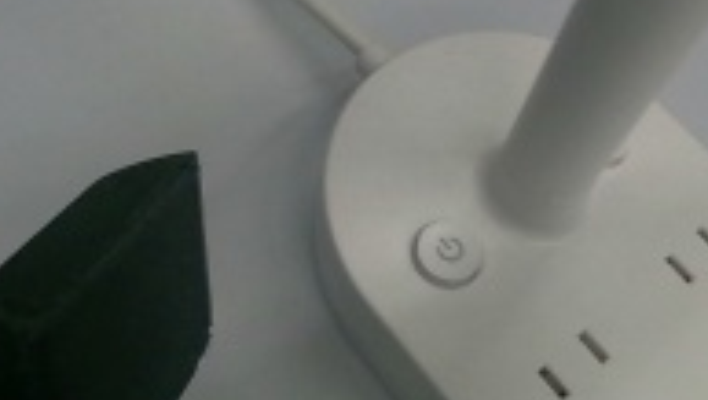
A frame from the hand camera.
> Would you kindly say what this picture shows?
It shows a close view of a white base with a power button, outlet slots and an upright post, with a dark green angular shape off to the left.
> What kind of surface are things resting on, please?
A plain, pale grey-white surface.
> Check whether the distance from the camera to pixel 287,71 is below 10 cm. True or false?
false
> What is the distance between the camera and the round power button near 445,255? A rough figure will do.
18 cm
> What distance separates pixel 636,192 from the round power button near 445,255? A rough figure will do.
5 cm
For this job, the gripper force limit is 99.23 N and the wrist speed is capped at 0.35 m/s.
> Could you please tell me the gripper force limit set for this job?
The gripper force limit is 99.23 N.
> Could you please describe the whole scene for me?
A white device with a rounded base, a round power button, slots like those of power outlets and a thick upright post sits on a pale surface. A white cord runs from the back of its base. A dark green, angular shape comes in from the lower left, and the image is a little blurry.
